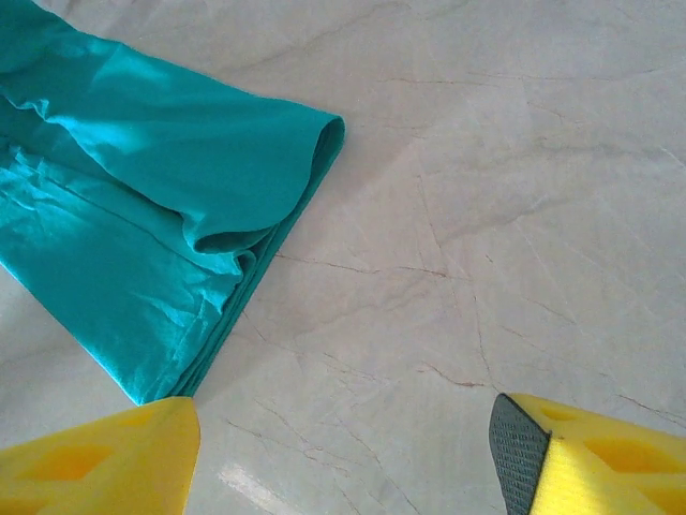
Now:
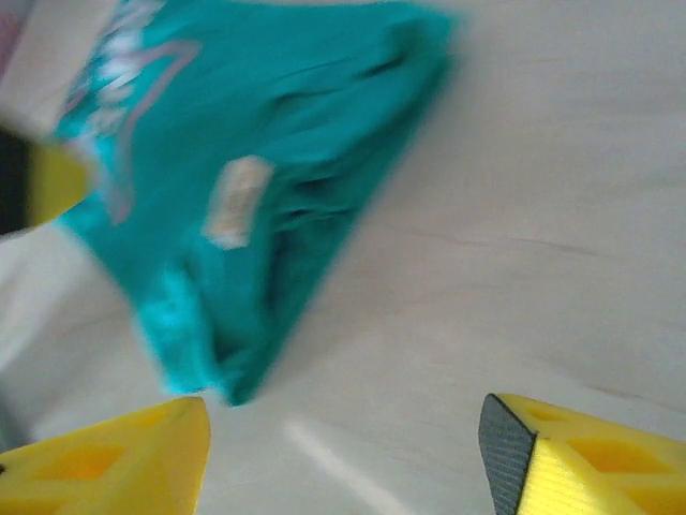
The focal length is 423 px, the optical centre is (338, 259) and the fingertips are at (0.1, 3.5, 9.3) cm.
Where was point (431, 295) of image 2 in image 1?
[335, 315]
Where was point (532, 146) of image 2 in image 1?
[412, 195]
